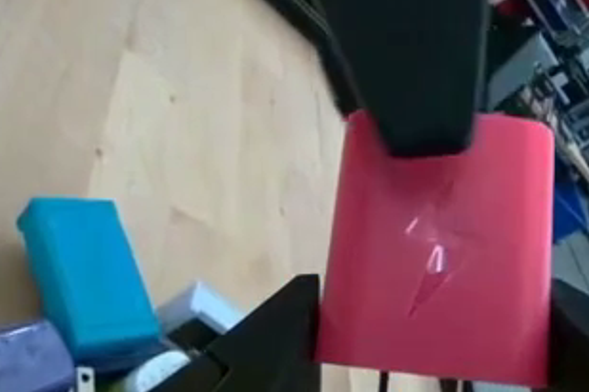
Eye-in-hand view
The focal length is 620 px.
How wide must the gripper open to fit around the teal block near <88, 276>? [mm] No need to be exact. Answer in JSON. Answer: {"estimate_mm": 36}
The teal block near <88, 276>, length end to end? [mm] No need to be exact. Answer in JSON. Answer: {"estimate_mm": 68}
